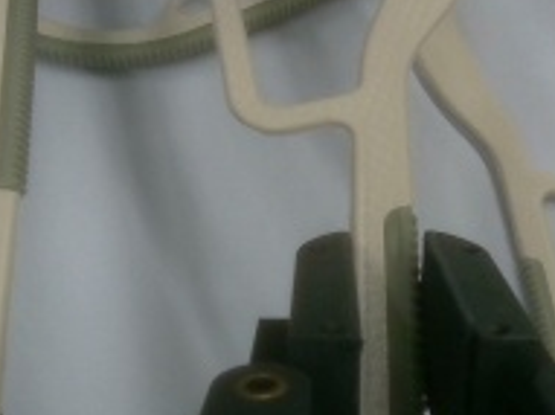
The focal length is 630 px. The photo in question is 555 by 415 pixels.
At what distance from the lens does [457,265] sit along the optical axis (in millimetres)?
86

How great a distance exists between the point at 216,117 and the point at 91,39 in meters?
0.044

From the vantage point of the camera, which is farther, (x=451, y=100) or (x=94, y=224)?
(x=451, y=100)

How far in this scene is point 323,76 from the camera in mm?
209

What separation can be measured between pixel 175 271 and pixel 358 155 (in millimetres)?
87

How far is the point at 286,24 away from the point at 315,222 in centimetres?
7.1

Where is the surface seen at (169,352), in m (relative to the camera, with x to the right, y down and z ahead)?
(-0.029, 0.039, 0.172)

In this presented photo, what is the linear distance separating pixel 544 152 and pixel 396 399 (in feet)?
0.477

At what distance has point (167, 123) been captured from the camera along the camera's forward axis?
19.8cm

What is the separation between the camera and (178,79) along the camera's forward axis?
0.669ft

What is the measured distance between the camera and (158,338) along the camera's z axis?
6.81 inches

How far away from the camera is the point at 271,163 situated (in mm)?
195

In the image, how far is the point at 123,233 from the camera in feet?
0.603

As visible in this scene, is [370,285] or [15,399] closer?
[370,285]

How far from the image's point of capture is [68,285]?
177 mm

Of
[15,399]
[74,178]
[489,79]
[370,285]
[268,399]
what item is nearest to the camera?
[268,399]

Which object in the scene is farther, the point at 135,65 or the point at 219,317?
the point at 135,65

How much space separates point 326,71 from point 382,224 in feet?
0.386

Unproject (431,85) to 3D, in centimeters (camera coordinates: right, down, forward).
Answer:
(5.1, -4.0, 20.9)

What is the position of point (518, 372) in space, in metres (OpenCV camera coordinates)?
(0.028, 0.019, 0.070)

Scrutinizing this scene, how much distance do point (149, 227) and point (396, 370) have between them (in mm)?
112

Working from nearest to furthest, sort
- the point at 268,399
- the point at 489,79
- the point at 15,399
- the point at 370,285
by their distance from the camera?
the point at 268,399
the point at 370,285
the point at 15,399
the point at 489,79

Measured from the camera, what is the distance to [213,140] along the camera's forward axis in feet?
0.647
